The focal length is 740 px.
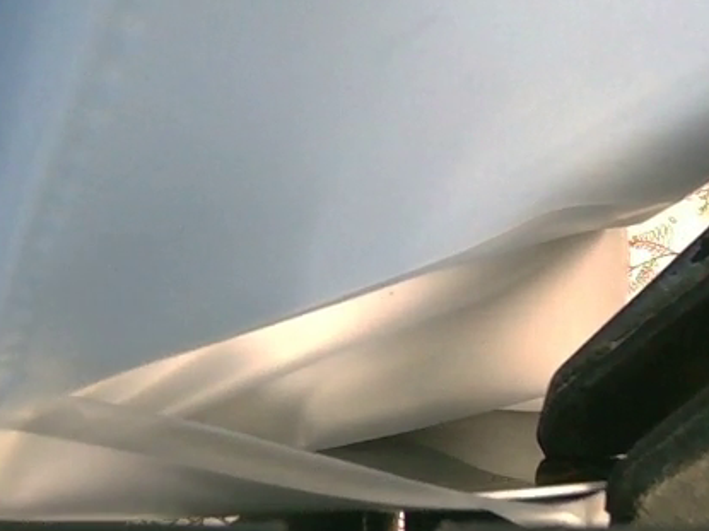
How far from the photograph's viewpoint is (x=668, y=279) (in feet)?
0.290

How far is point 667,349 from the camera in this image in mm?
85

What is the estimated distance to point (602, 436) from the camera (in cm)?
9.2

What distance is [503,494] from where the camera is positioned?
8.3cm

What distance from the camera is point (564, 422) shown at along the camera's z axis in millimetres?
91

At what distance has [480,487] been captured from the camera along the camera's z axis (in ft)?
0.284

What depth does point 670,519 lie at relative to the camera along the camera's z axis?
0.237ft
